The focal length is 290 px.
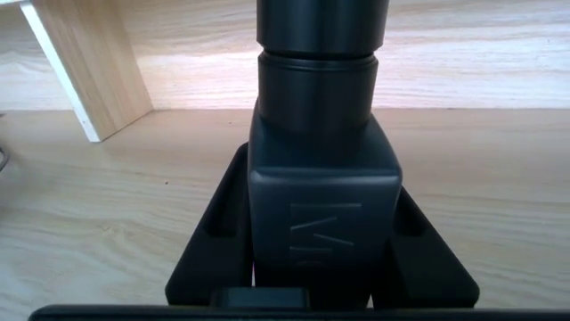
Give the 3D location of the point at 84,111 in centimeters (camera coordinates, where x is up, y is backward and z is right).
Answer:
(5.5, -33.0, -22.5)

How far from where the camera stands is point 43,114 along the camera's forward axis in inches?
18.90

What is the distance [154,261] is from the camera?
0.595 ft

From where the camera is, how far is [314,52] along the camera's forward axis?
65 millimetres

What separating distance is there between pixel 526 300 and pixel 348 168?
0.139 m

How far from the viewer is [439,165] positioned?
23.3 cm

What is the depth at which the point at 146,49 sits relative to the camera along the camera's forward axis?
0.379m

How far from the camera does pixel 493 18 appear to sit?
0.867 ft

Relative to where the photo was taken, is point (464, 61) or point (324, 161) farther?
point (464, 61)

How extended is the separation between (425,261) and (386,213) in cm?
1.6

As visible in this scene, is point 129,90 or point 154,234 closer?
point 154,234

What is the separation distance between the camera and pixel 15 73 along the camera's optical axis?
0.475 m

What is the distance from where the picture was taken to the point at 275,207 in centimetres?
7.1

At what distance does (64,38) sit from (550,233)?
1.421 feet

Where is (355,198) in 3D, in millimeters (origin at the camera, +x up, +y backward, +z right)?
(-9, -68, 17)

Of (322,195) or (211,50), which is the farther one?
(211,50)

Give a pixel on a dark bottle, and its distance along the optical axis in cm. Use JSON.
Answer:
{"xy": [321, 89], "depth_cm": 6.9}
